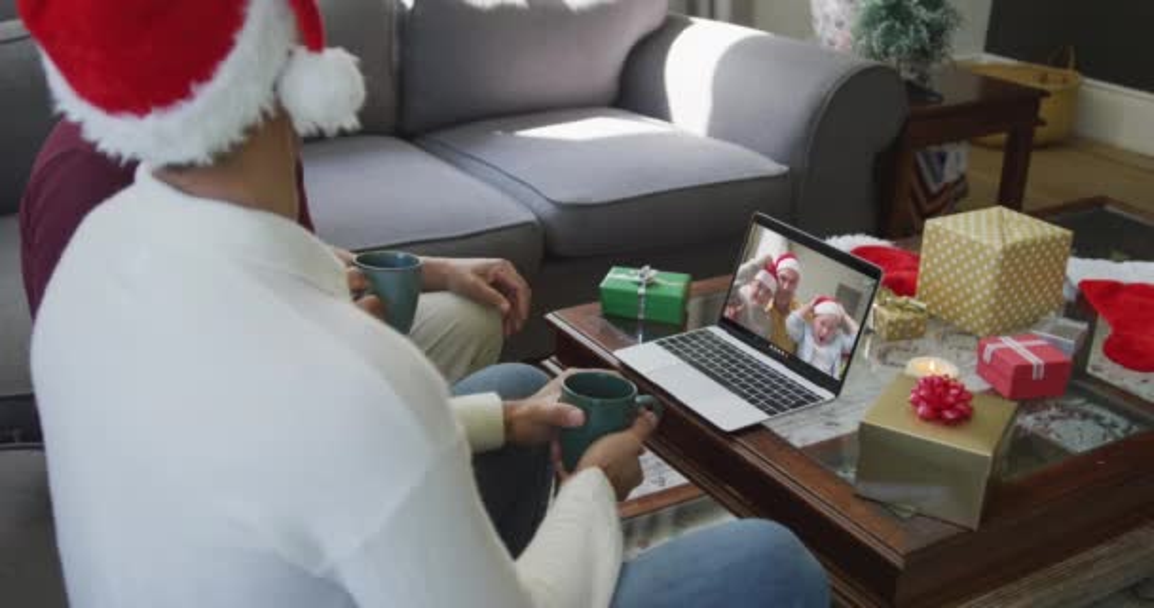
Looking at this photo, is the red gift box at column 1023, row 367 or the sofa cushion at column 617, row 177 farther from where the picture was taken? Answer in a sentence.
I think the sofa cushion.
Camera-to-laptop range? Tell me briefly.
3.13 m, roughly.
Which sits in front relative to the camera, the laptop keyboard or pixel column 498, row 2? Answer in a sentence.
It's the laptop keyboard.
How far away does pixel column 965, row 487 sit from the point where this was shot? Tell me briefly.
2.65 m from the camera.
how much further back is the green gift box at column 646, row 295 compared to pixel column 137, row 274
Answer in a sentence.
I'd say 1.26 m.
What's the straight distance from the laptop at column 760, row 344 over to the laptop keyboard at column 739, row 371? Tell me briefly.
About 0.09 m apart.
